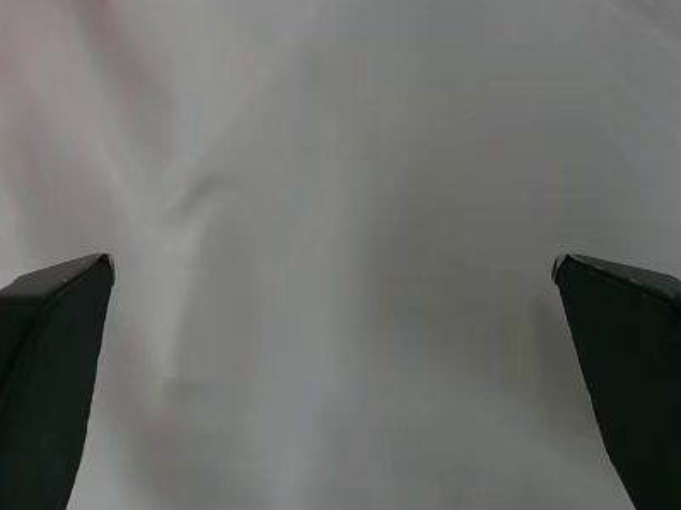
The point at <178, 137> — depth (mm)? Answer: approx. 184 mm
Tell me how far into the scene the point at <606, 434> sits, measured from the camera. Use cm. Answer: approx. 9.6 cm
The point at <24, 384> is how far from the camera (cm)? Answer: approx. 6.6 cm
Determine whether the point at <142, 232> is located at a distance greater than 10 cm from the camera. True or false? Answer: true
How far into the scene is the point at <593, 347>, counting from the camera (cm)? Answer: approx. 10.1 cm
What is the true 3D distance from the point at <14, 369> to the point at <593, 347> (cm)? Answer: approx. 7.7 cm
